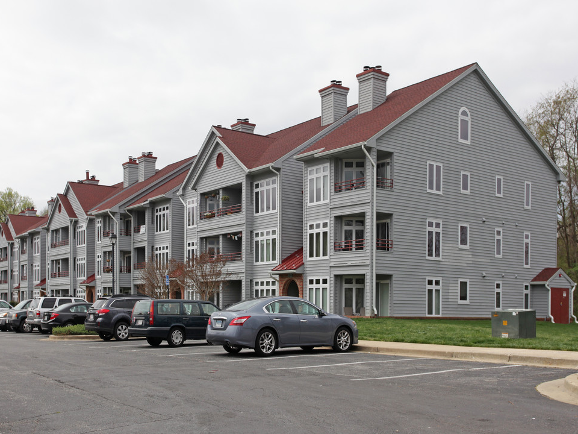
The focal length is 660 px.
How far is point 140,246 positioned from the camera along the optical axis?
52.4 metres

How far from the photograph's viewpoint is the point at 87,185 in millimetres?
61984

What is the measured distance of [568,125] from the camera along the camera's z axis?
166 feet

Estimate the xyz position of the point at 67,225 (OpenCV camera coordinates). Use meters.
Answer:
(-20.81, 0.82, 61.98)

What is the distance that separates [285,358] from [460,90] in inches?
961

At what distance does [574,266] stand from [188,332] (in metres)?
34.9

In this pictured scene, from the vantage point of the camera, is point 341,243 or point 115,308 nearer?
point 115,308

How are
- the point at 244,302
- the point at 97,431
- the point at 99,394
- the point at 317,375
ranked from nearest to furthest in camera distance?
the point at 97,431 → the point at 99,394 → the point at 317,375 → the point at 244,302

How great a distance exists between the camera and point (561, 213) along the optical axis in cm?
5278

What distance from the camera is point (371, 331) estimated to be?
22.5m

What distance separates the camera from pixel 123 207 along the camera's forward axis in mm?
52595

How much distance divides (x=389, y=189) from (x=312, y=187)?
463 centimetres

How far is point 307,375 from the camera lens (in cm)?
1255

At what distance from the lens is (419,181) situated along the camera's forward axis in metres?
33.7

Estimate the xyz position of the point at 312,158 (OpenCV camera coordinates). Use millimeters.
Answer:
(1218, -3061, 34968)

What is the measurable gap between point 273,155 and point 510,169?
44.9ft

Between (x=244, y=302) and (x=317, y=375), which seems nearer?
(x=317, y=375)

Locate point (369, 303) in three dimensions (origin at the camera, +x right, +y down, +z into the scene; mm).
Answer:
(3780, 4067, 31299)

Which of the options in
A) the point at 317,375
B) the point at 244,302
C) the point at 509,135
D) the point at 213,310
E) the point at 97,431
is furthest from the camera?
the point at 509,135

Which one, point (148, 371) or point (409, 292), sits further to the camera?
point (409, 292)

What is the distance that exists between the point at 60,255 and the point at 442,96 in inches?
1669

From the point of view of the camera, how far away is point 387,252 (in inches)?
1251

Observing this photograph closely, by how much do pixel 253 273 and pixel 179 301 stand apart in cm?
1756
